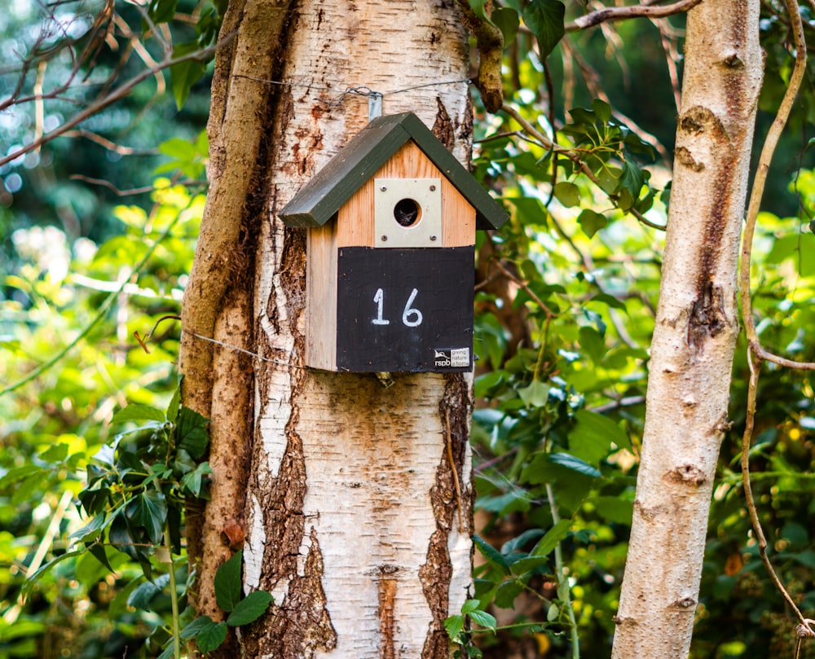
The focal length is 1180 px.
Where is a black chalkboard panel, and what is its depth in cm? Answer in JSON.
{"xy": [405, 309], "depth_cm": 129.6}
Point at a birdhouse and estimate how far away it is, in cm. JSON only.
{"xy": [391, 252], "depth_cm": 129.6}
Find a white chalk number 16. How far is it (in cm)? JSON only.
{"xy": [406, 314], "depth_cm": 129.6}
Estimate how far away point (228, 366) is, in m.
1.450
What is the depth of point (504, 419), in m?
1.799
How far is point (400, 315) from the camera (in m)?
1.295
